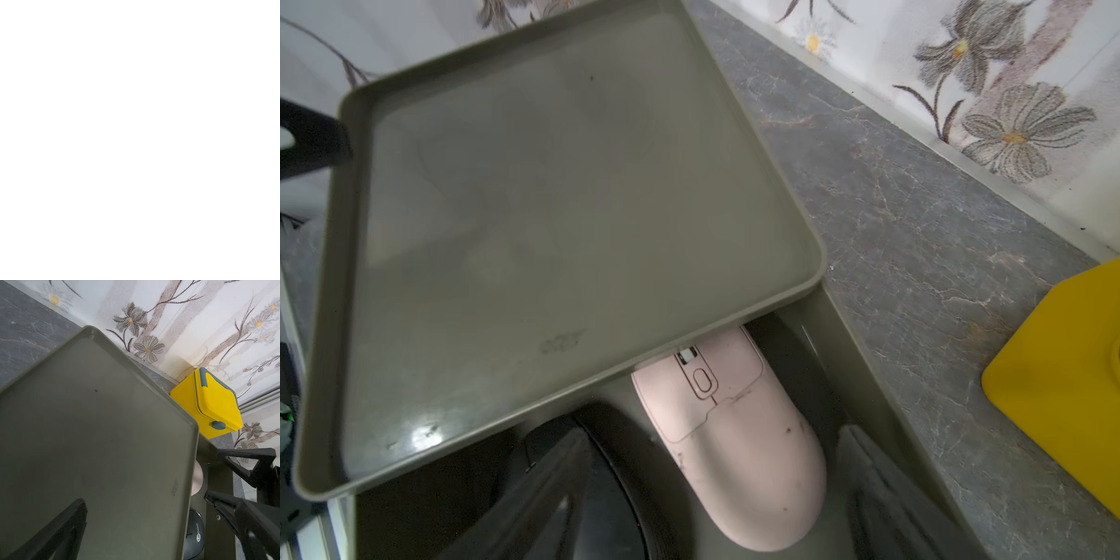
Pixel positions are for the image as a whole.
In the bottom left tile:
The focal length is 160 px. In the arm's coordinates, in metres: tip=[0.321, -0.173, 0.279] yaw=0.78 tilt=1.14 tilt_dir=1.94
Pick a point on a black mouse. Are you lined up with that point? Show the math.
Black mouse: at (194, 534)
Going straight down, the gripper lands at: (113, 509)
Offset right in the picture ~ 0.139 m
Offset up in the picture ~ -0.028 m
Picture right, in the arm's axes = (cos(yaw), sin(yaw)) = (cos(0.78), sin(0.78)) = (0.711, 0.703)
Picture up, in the arm's axes = (-sin(yaw), cos(yaw)) = (-0.703, 0.711)
Move = offset right * picture right + offset up * picture up = 0.139 * (0.711, 0.703) + (-0.028) * (-0.703, 0.711) = (0.119, 0.078) m
Goal = tip + move = (0.321, -0.173) + (0.119, 0.078) = (0.440, -0.095) m
Distance to move = sqrt(0.119**2 + 0.078**2) = 0.142 m
Lined up (within 0.02 m)? 0.142 >= 0.02, so no
